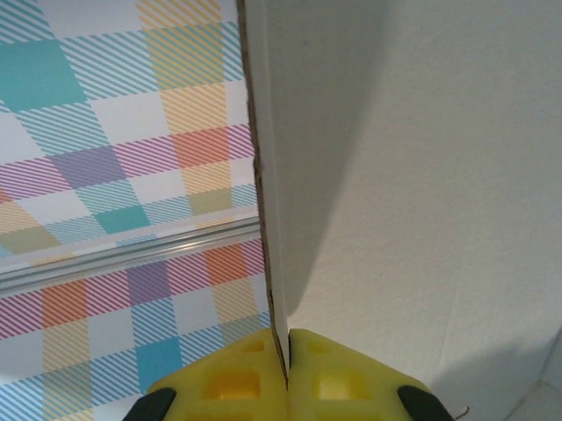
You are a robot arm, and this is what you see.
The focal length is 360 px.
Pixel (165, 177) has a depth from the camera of 63 cm.
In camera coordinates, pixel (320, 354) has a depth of 8 cm.
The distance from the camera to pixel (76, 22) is 37 cm.
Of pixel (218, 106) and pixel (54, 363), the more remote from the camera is pixel (54, 363).
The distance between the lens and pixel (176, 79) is 46 cm.
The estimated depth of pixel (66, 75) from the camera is 41 cm.
